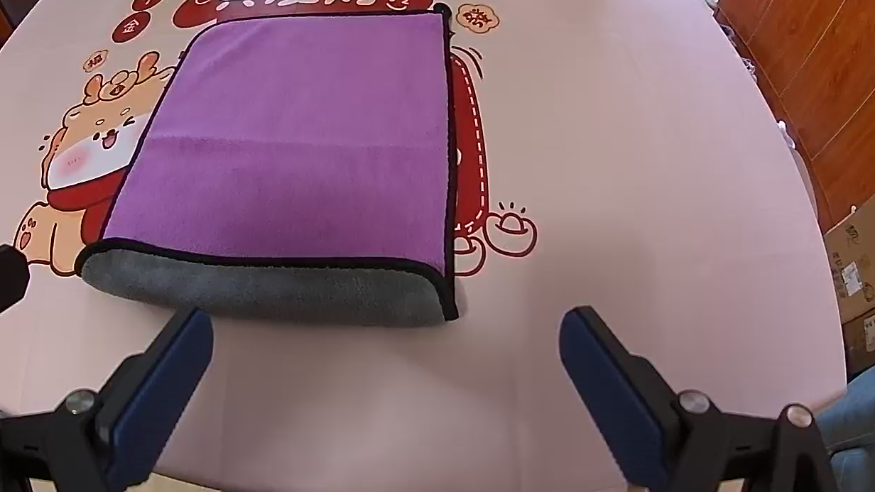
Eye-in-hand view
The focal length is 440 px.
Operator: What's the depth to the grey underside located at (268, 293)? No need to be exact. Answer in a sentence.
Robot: It's about 28 cm away.
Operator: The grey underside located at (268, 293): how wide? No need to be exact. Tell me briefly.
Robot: Just about 4 cm.
